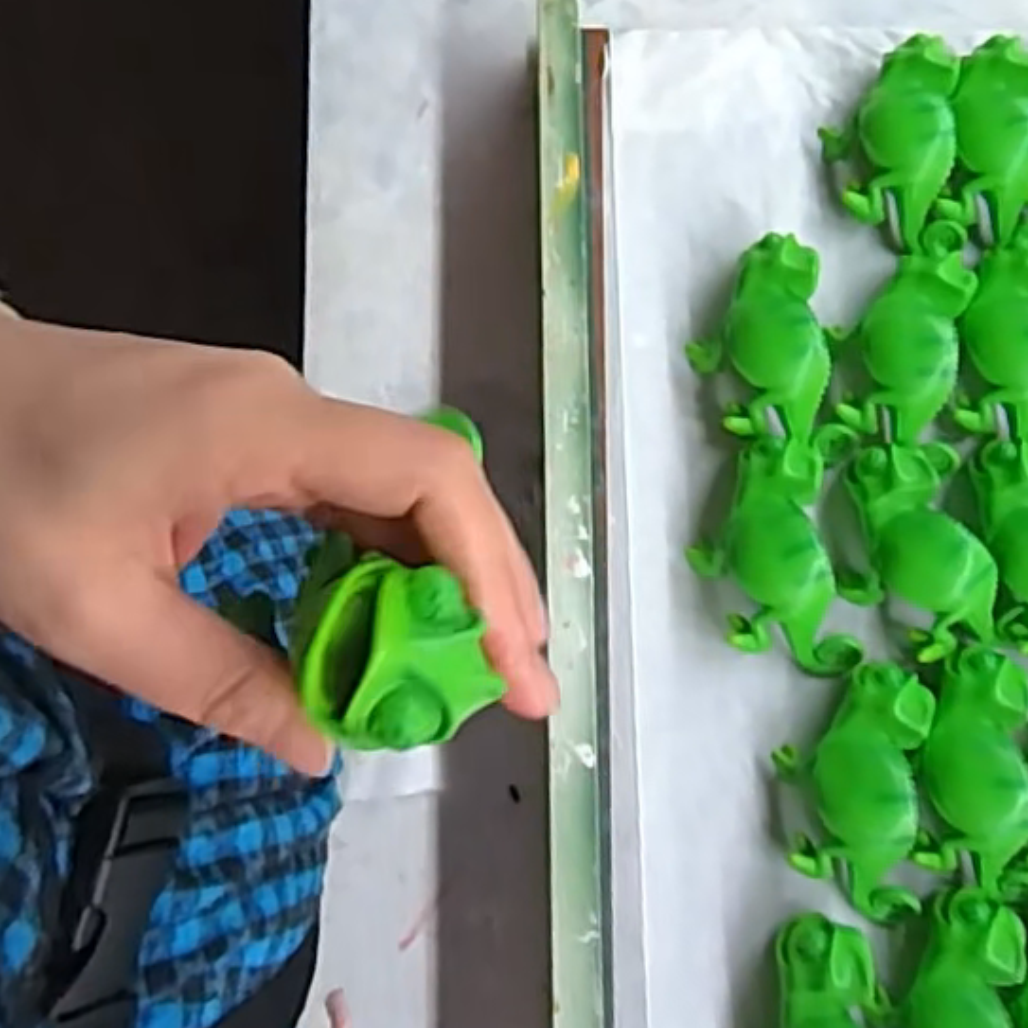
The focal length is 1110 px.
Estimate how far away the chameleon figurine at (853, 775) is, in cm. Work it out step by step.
Edges: (889, 663), (866, 918)
Actual size ~ 10.0 cm
Apparent size = sqrt((889 - 866)**2 + (918 - 663)**2) = 256 px
Distance from the camera = focal length * actual size / apparent size = 1110 * 10.0 / 256 = 43.4 cm
